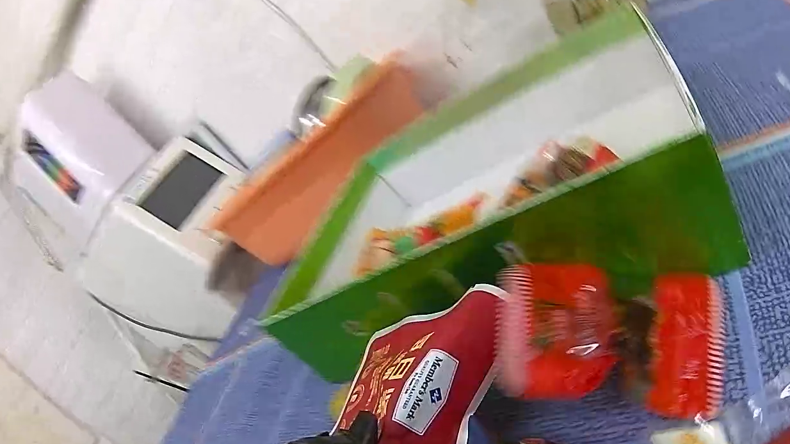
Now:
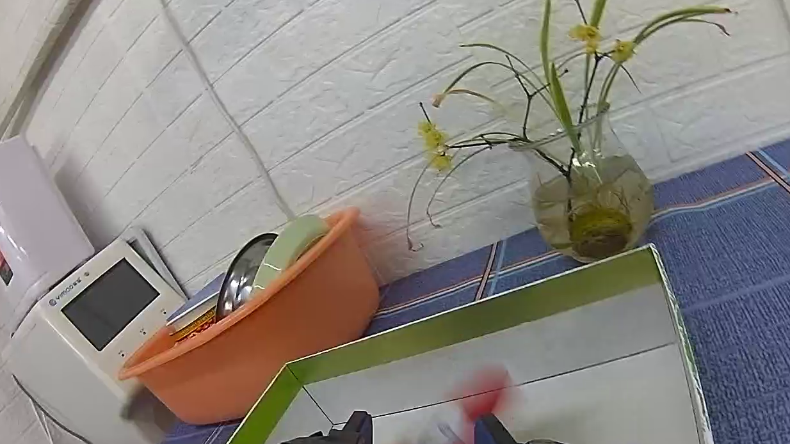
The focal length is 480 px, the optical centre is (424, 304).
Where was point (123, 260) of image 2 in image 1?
[185, 152]
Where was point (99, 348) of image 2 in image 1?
[177, 228]
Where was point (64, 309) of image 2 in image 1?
[139, 204]
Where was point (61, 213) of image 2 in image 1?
[119, 125]
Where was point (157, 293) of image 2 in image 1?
[221, 174]
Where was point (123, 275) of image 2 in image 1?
[188, 165]
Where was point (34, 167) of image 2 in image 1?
[86, 92]
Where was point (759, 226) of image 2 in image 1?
[735, 8]
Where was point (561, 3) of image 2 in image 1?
out of view
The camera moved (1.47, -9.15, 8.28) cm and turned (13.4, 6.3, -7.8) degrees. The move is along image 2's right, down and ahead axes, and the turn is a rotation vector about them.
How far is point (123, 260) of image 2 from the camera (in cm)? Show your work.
Same point in image 1: (185, 152)
Lens distortion: too large to triangulate
Depth by eye: about 70.5 cm
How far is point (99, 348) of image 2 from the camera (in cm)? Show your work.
Same point in image 1: (177, 228)
Lens distortion: too large to triangulate
Depth by eye: about 60.4 cm
